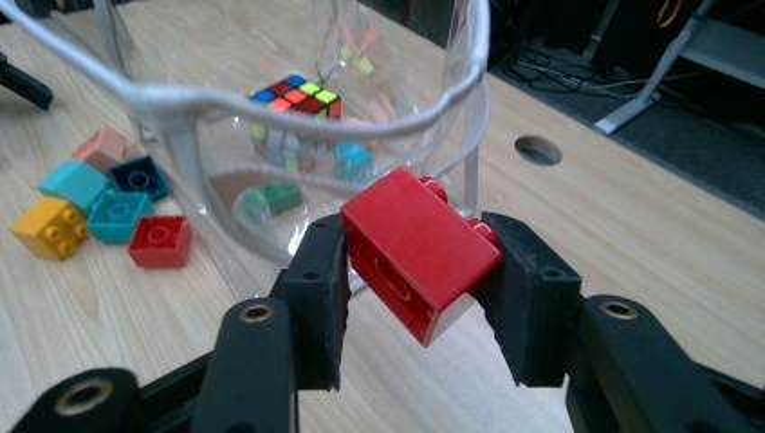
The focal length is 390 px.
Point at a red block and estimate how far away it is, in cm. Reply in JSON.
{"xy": [423, 257], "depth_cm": 8.3}
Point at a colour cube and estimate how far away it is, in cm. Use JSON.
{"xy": [322, 107], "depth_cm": 32.5}
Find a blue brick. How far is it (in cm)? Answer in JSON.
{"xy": [74, 183], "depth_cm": 28.6}
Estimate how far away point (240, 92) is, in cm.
42.6
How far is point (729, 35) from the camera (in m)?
1.437
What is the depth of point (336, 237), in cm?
9.0
